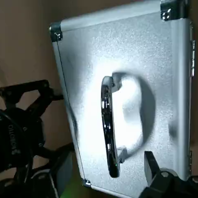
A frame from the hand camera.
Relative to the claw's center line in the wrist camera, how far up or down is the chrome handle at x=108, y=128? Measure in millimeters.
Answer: up 28
